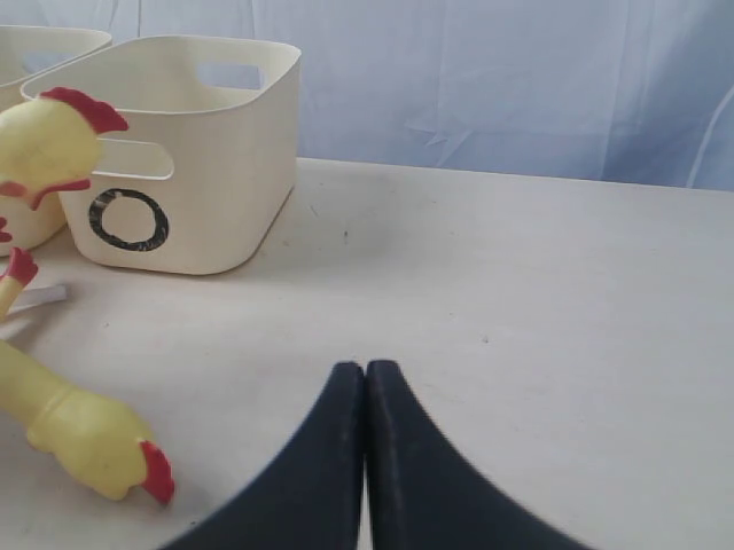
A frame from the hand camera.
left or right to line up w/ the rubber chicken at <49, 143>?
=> Left.
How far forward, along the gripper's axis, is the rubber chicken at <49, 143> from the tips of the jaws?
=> 20.6 cm.
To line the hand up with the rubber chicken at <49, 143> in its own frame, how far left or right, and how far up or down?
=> Left: 16.5 cm, up: 2.1 cm.
